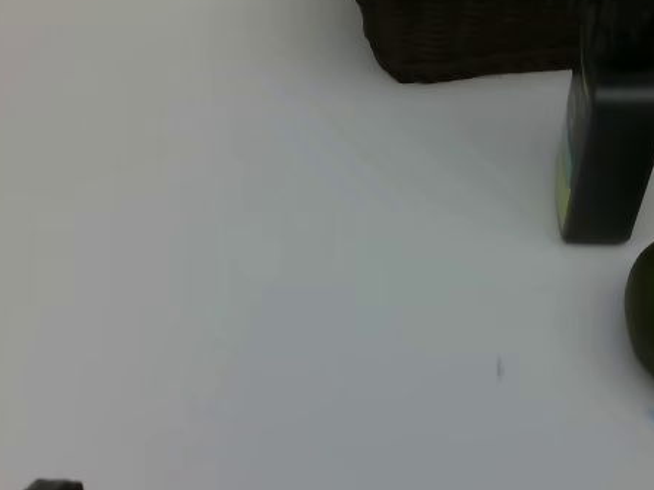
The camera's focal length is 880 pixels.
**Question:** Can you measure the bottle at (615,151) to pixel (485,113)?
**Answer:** 12.7 cm

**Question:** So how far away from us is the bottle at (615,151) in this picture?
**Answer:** 38.7 cm

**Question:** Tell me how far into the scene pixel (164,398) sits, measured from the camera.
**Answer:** 40.6 cm

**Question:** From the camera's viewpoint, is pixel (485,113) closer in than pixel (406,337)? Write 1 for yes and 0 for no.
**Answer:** 0

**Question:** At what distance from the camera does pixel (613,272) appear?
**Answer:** 43.1 cm

